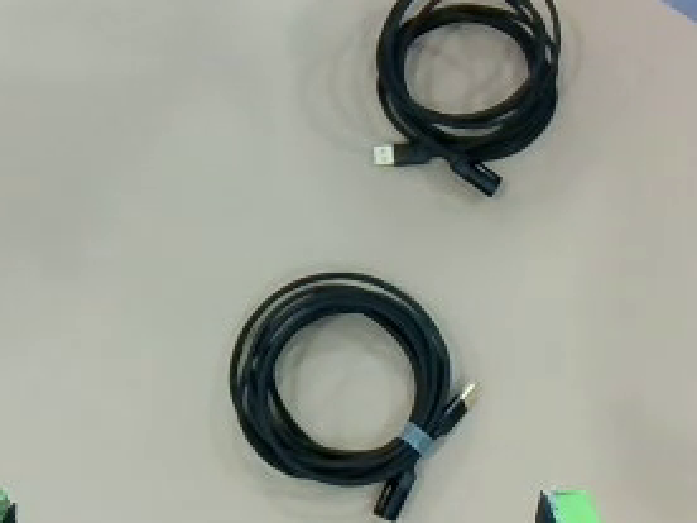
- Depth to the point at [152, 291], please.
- 22.1 inches.
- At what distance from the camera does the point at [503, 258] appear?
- 22.4 inches.
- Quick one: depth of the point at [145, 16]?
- 24.4 inches.
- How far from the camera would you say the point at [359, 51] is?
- 24.0 inches.
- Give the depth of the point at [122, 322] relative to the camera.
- 21.9 inches.
